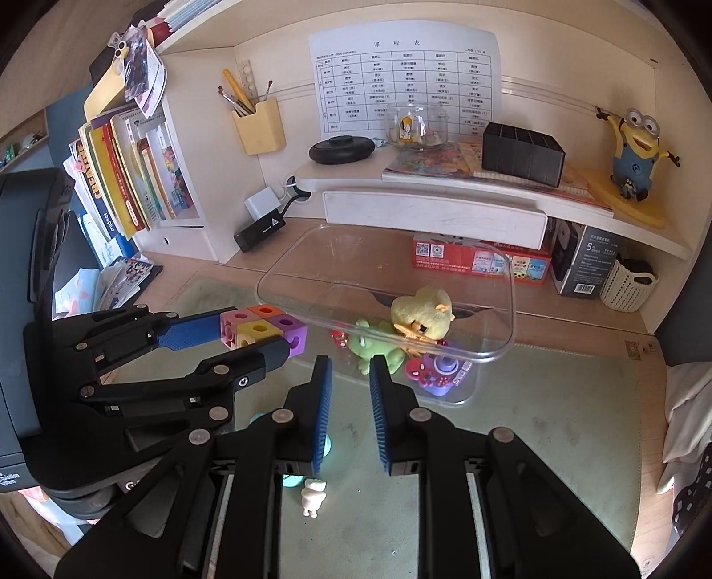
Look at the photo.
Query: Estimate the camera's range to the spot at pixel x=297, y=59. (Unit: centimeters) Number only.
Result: 33.4
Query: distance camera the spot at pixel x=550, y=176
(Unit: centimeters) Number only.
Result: 20.1
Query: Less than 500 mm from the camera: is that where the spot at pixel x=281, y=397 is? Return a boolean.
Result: True
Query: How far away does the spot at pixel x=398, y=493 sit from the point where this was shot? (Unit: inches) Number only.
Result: 7.2
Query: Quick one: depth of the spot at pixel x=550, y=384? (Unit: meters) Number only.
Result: 0.226
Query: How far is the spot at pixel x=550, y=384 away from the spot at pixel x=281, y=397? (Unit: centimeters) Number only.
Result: 29.6
